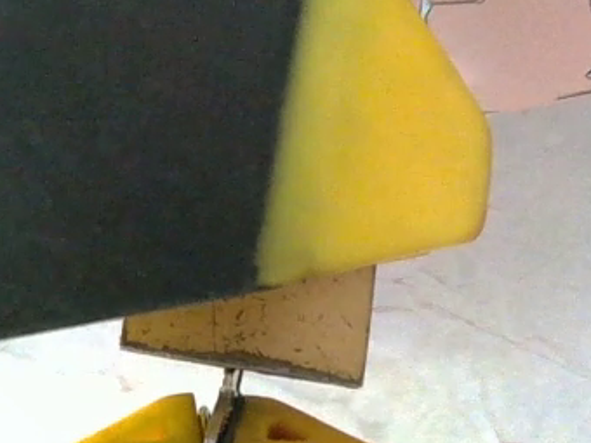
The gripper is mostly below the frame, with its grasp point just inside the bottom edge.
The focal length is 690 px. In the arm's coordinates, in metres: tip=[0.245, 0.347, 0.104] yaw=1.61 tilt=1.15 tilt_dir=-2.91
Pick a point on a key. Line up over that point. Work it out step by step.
Key: pixel (230, 391)
Spot straight below the gripper: (221, 440)
Offset right in the picture ≈ 0.004 m
Offset up in the picture ≈ 0.005 m
Picture right, in the arm's axes = (cos(yaw), sin(yaw)) = (cos(1.61), sin(1.61)) = (-0.039, 0.999)
Picture up, in the arm's axes = (-sin(yaw), cos(yaw)) = (-0.999, -0.039)
Move = offset right · picture right + offset up · picture up = 0.004 · (-0.039, 0.999) + 0.005 · (-0.999, -0.039) = (-0.005, 0.004) m
Target = tip + move = (0.245, 0.347) + (-0.005, 0.004) = (0.240, 0.351) m
Length of the move = √((-0.005)² + 0.004²) = 0.006 m
Already lined up (within 0.02 m)? 0.006 < 0.02, so yes
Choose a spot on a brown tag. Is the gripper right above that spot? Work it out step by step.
Brown tag: pixel (263, 327)
Spot straight below the gripper: (221, 440)
Offset right in the picture ≈ 0.014 m
Offset up in the picture ≈ 0.006 m
Picture right, in the arm's axes = (cos(yaw), sin(yaw)) = (cos(1.61), sin(1.61)) = (-0.039, 0.999)
Picture up, in the arm's axes = (-sin(yaw), cos(yaw)) = (-0.999, -0.039)
Move = offset right · picture right + offset up · picture up = 0.014 · (-0.039, 0.999) + 0.006 · (-0.999, -0.039) = (-0.007, 0.014) m
Target = tip + move = (0.245, 0.347) + (-0.007, 0.014) = (0.238, 0.361) m
Length of the move = √((-0.007)² + 0.014²) = 0.016 m
Lined up (within 0.02 m)? 0.016 < 0.02, so yes
